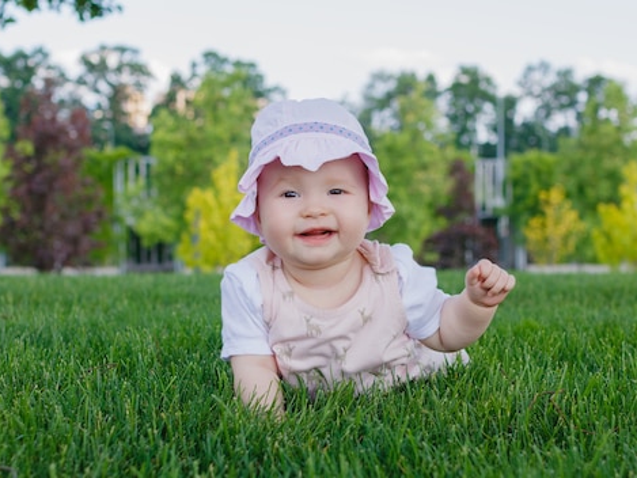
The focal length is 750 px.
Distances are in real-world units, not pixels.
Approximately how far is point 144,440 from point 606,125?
65.8ft

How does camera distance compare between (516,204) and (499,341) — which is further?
(516,204)

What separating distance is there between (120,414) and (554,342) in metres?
1.93

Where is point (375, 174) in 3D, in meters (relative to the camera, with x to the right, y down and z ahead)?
(0.18, -0.20, 2.31)

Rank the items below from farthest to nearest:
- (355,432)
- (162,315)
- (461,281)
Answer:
(461,281)
(162,315)
(355,432)

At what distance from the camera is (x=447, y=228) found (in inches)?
725

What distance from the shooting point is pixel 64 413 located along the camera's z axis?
6.86 feet

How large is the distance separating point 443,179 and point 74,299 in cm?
1578

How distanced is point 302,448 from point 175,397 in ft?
1.79

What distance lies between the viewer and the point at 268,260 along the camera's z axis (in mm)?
2482

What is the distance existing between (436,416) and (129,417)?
828 mm

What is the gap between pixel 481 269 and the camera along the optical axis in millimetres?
2156

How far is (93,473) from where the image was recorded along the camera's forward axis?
63.7 inches

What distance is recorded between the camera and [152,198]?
19.0 m

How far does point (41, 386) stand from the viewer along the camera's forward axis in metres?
2.42

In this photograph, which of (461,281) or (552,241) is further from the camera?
(552,241)

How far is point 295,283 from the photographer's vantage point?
2.40m

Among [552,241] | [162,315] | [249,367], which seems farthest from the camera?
[552,241]

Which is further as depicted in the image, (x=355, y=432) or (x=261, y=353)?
(x=261, y=353)

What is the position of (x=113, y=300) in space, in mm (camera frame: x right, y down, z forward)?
(-1406, 424, 5107)

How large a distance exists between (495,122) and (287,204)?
48.2 m

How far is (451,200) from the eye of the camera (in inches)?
792

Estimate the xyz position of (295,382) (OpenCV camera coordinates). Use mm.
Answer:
(-75, 466, 2424)
